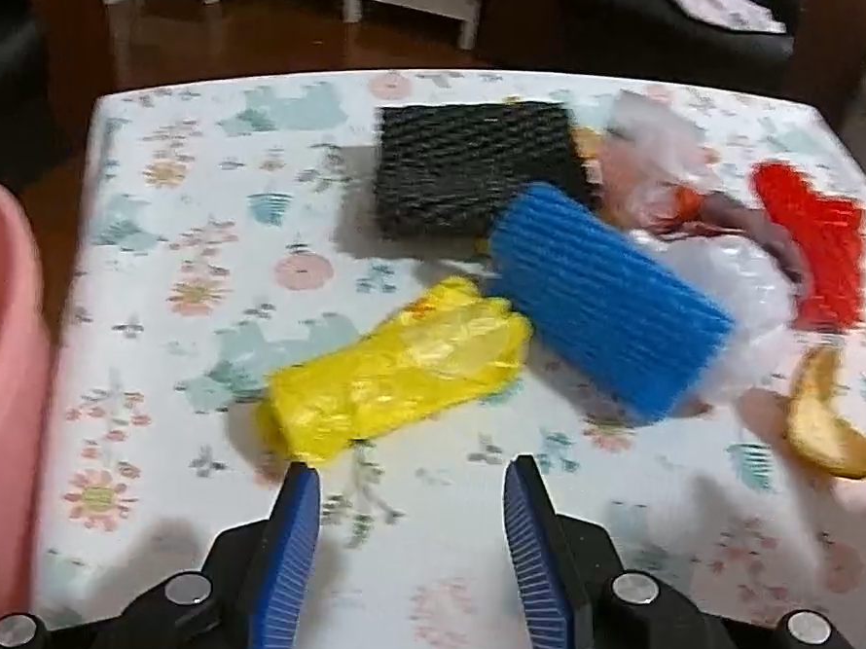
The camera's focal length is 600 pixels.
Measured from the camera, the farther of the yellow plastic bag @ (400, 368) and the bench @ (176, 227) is the bench.
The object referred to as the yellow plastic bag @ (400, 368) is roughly 9.7 cm long.
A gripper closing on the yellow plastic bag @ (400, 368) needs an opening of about 3.3 cm.
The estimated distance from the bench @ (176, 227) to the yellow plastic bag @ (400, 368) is 13.3 cm.
